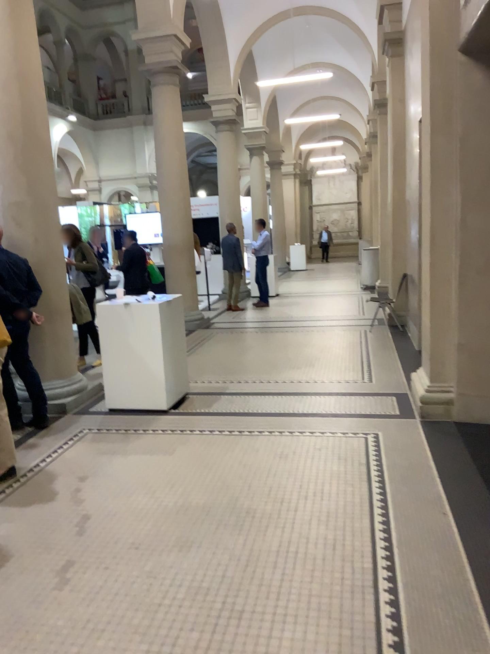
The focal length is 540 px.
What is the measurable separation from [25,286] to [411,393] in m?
3.43

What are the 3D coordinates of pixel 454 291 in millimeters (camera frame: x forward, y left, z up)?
(4098, -1571, 255)

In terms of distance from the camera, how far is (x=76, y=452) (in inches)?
160

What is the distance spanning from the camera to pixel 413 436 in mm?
3932

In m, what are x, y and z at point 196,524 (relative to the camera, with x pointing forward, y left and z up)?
(2.94, 0.27, -1.07)

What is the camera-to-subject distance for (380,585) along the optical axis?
235 cm

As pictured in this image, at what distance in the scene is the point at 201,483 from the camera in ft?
11.3

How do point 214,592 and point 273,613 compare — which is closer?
point 273,613

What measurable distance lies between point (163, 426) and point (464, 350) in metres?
2.47

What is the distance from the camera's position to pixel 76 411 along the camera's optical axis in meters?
4.99

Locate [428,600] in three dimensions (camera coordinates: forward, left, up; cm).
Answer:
(224, -75, -113)

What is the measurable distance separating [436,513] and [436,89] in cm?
294

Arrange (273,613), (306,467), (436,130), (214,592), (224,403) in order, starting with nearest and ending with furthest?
(273,613) → (214,592) → (306,467) → (436,130) → (224,403)

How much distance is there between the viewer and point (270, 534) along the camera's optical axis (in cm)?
279

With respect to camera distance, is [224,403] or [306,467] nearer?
[306,467]

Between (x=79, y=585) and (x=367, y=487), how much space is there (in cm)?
168

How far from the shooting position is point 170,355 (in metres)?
4.99

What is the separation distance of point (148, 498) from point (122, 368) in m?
1.83

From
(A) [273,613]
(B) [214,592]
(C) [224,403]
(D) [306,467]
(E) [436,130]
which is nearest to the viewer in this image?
(A) [273,613]

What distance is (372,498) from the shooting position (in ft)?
10.2

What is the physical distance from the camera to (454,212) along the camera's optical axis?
13.2 ft

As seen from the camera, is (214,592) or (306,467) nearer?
(214,592)

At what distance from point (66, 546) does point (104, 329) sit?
7.85 ft
